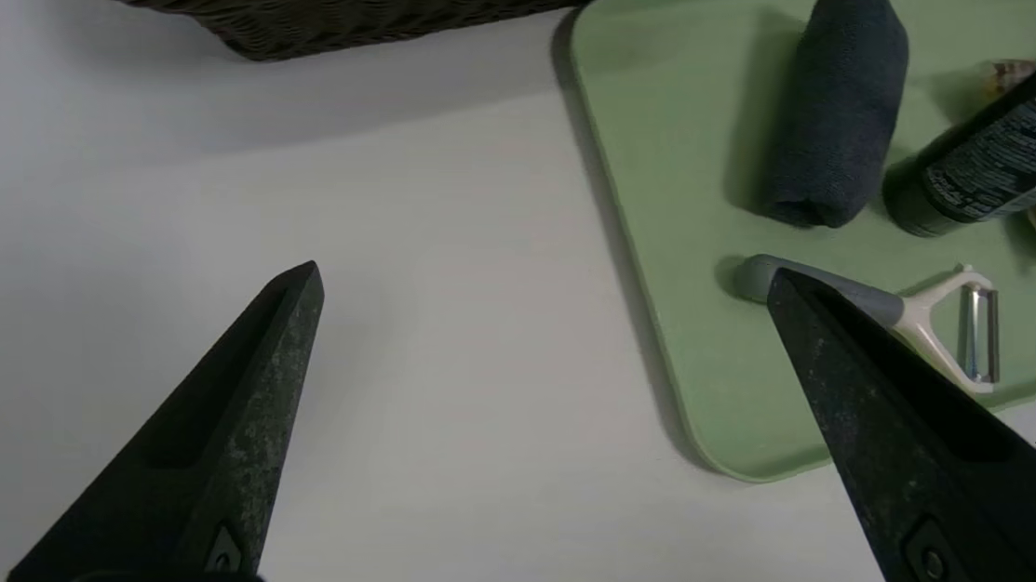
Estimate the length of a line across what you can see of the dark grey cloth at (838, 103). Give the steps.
Physical size ≈ 5.4 cm
Edge pixels: (787, 89), (895, 119)
Apparent size = √((895 - 787)² + (119 - 89)²) = 112 px
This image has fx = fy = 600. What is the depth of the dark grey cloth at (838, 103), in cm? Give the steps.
Depth = focal length · physical size / apparent size = 600 · 5.4 / 112 = 28.9 cm
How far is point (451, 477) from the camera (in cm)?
28.0
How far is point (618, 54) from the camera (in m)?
0.333
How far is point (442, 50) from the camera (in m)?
0.326
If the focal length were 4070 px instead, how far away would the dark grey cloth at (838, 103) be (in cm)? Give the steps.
Depth = focal length · physical size / apparent size = 4070 · 5.4 / 112 = 196.2 cm
